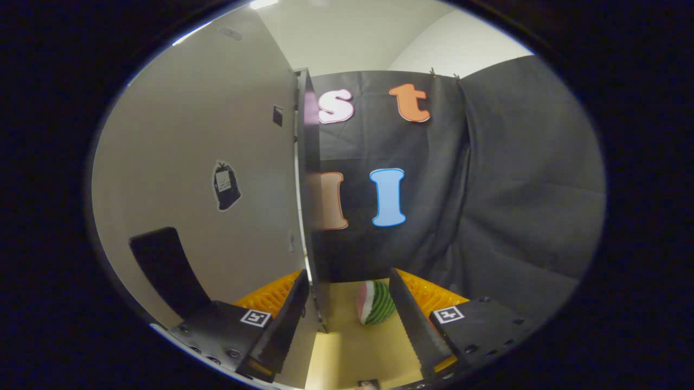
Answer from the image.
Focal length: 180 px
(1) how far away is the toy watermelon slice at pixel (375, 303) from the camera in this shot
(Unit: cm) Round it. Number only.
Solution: 55
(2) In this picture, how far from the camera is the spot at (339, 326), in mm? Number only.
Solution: 524
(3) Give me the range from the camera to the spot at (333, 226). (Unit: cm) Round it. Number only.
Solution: 87
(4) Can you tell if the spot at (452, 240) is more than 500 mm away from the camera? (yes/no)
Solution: yes
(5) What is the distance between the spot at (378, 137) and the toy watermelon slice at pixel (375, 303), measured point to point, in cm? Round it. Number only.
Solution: 82
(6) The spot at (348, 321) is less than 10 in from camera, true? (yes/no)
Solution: no
